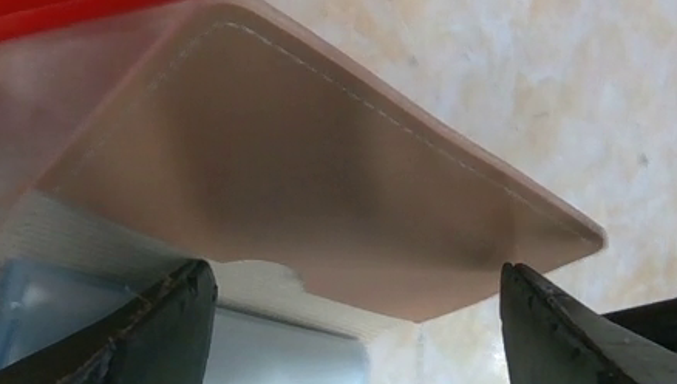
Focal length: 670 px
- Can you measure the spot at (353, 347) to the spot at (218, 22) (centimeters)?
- approx 11.5 centimeters
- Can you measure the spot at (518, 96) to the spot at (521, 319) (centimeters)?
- approx 12.0 centimeters
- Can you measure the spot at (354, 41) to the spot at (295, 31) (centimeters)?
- approx 9.5 centimeters
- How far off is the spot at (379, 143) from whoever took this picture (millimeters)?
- Somewhere near 114 millimeters.
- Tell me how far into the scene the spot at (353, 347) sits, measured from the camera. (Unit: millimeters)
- 183 millimeters.
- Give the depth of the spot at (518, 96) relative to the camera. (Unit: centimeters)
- 23.2 centimeters, roughly.
